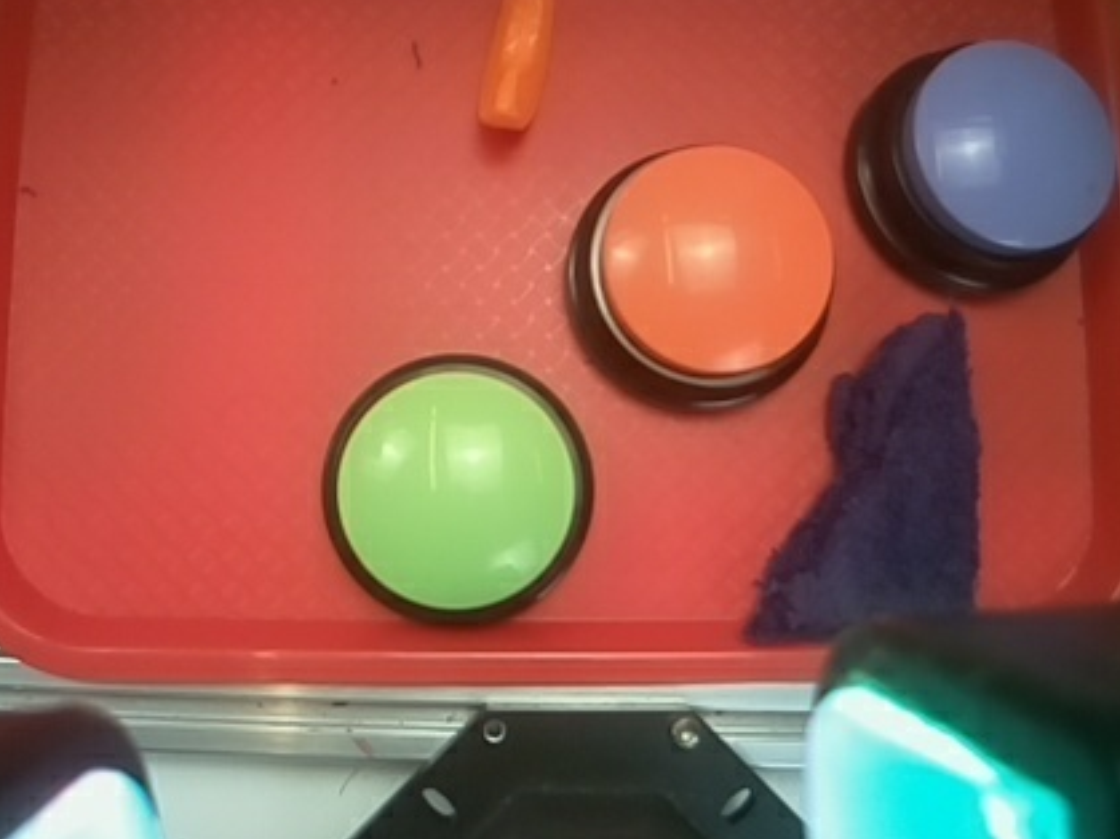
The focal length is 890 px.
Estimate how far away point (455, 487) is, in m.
0.26
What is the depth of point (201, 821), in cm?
28.2
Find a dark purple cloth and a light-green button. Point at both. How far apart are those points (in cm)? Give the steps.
Dark purple cloth: at (883, 482), depth ≈ 27.4 cm
Light-green button: at (455, 487), depth ≈ 25.7 cm
Difference in the image plane ≈ 13.3 cm
Depth difference = 27.4 − 25.7 = 1.7 cm
Straight-line distance = √(difference in the image plane² + depth difference²) = √(13.3² + 1.7²) = 13.4 cm
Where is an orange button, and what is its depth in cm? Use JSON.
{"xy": [712, 265], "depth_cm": 26.4}
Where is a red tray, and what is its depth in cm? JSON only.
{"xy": [167, 327], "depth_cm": 29.4}
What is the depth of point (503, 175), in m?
0.30
